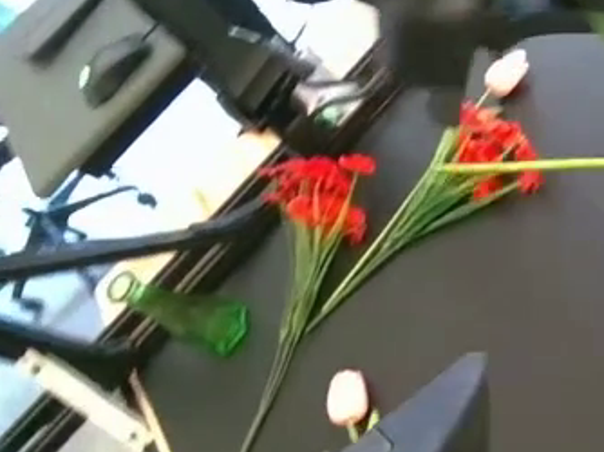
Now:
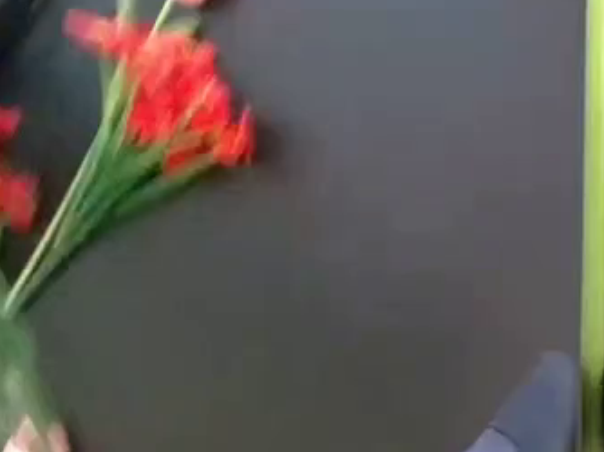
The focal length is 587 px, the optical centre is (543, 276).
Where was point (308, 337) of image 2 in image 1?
[576, 308]
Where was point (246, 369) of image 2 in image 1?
[523, 333]
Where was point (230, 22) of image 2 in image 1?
[522, 108]
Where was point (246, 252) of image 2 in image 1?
[528, 251]
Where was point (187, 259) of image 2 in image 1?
[479, 259]
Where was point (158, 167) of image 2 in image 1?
[467, 195]
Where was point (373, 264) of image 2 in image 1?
out of view
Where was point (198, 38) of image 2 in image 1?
[498, 119]
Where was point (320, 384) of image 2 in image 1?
[585, 341]
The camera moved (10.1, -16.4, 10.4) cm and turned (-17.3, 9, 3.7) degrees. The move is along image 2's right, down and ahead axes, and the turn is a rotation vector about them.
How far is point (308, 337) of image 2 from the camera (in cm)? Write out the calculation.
In image 1: (576, 308)
Lens distortion: small
Corrected for the turn = (576, 308) rotated by (17.3, -9, -3.7) degrees = (479, 128)
Shift in y = 128 - 337 = -209 px
Pixels from centre = 128 - 276 = -148 px
Depth = (focal length * move down - pixels from centre * move ahead) / shift = (587 * (-16.4) - (-148) * 10.4) / (-209) = (-9626.8 - (-1539.2)) / (-209) = -8087.6 / (-209) = 38.7 cm
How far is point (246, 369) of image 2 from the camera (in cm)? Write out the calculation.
In image 1: (523, 333)
Lens distortion: small
Corrected for the turn = (523, 333) rotated by (17.3, -9, -3.7) degrees = (426, 157)
Shift in y = 157 - 369 = -212 px
Pixels from centre = 157 - 276 = -119 px
Depth = (focal length * move down - pixels from centre * move ahead) / shift = (587 * (-16.4) - (-119) * 10.4) / (-212) = (-9626.8 - (-1237.6)) / (-212) = -8389.2 / (-212) = 39.6 cm
